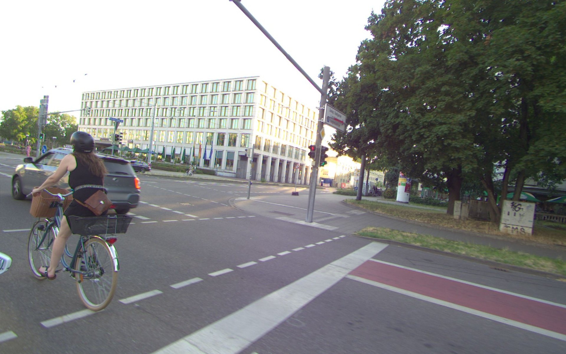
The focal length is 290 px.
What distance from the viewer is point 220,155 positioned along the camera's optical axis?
234ft

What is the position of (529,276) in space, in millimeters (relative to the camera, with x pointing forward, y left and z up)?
(7571, -6388, -2291)

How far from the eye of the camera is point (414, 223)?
15.3m

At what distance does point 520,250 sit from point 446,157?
4255 millimetres

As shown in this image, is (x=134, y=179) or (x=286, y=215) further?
(x=286, y=215)

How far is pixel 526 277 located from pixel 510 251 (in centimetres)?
352

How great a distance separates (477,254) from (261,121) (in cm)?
6223

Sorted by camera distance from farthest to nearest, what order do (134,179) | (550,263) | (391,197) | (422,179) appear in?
(391,197), (422,179), (550,263), (134,179)

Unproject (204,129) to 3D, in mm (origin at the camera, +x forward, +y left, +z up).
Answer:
(74215, 20471, 13714)

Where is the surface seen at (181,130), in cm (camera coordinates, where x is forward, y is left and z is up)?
(7868, 2774, 1404)

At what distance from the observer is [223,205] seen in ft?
48.7

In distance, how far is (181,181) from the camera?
25.7 m

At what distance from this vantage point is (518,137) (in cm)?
1651

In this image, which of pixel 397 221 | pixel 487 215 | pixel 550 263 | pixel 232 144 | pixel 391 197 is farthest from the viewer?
pixel 232 144

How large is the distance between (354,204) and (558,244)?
11.9 metres

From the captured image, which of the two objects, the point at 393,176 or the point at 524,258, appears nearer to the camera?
the point at 524,258

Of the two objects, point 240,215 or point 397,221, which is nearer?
point 240,215

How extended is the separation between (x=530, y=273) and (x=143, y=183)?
10567 mm

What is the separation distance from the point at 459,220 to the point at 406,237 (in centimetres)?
793

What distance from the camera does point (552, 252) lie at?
1123cm

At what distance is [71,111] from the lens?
2925 cm

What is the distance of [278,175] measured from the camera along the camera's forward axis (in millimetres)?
78051

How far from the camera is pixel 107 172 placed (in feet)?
10.2
